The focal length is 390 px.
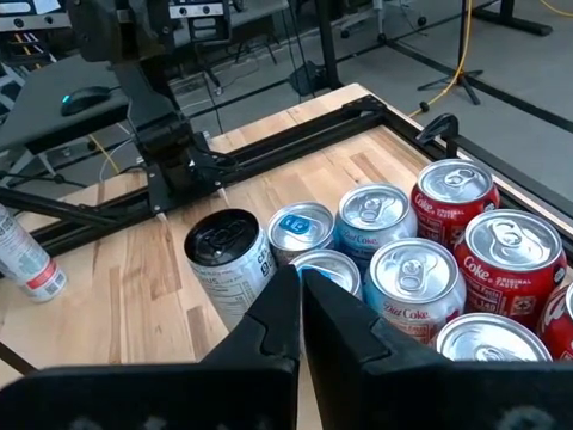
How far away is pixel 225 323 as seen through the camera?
0.971 ft

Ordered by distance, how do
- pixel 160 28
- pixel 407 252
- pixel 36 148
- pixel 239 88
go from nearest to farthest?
pixel 407 252, pixel 160 28, pixel 36 148, pixel 239 88

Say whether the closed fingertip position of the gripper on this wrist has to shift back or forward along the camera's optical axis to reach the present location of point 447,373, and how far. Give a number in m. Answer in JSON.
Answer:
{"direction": "back", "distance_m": 0.072}

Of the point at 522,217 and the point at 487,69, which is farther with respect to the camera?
the point at 487,69

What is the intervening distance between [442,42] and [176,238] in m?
2.975

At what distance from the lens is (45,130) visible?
0.881m

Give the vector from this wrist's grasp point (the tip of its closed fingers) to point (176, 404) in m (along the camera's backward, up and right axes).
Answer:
(0.075, 0.001, -0.016)

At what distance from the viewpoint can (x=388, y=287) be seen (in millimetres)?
249

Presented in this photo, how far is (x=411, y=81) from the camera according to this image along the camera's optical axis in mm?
2576

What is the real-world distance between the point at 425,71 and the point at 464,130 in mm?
780

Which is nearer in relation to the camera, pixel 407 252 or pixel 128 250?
pixel 407 252

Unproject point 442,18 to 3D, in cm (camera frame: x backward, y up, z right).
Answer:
(-323.1, 162.9, 128.8)

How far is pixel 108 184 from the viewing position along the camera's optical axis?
75.3 cm

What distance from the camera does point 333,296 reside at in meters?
0.084

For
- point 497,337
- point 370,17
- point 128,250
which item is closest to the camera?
point 497,337

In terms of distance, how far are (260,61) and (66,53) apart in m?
3.320

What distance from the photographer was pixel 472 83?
2.403 m

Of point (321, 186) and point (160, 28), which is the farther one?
point (321, 186)

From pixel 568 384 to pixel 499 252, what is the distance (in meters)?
0.240

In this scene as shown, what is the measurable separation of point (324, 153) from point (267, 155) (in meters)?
0.098

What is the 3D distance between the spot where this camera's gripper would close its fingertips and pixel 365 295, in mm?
165

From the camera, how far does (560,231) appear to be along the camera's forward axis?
1.401 feet

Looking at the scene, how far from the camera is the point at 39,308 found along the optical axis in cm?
54.1

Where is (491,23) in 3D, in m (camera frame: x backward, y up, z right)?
(-2.974, 1.458, 1.553)

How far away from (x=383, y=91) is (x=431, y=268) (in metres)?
2.528

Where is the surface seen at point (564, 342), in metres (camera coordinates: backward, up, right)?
(-0.211, -0.068, 0.149)

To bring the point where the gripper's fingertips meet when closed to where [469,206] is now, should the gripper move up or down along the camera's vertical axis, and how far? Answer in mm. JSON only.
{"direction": "up", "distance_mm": 25}
